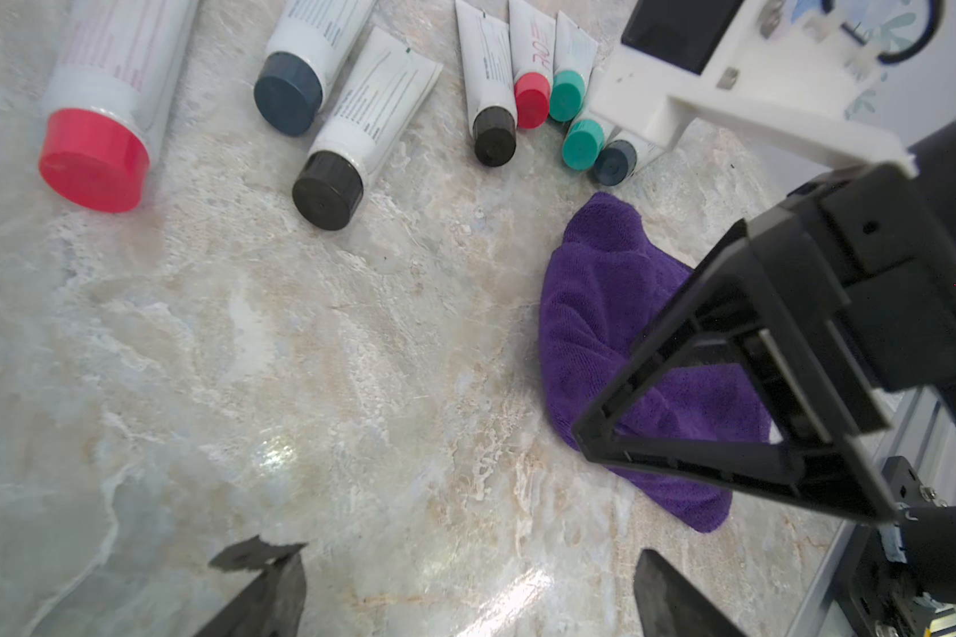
To line up with the crumpled purple cloth at (x=601, y=308), the gripper must shift right.
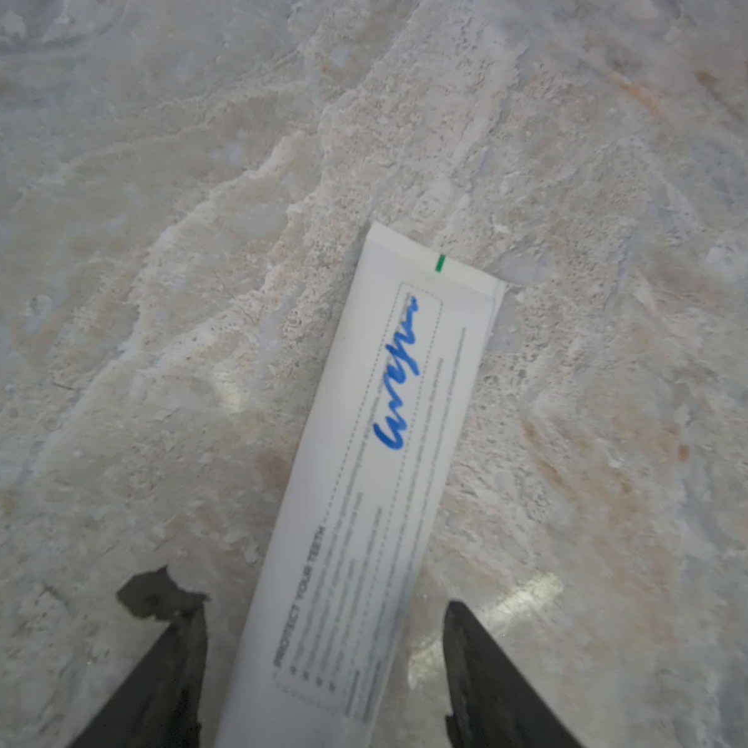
To line up with the white toothpaste tube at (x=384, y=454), the gripper must shift right.
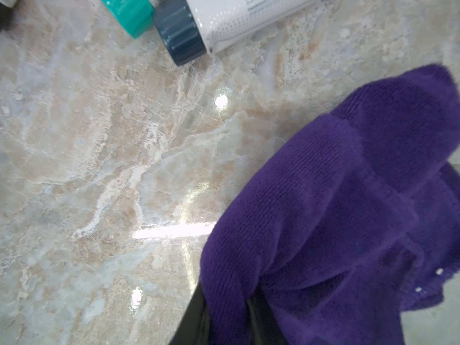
To line up with the dark blue cap at (x=180, y=33), the gripper must shift left.
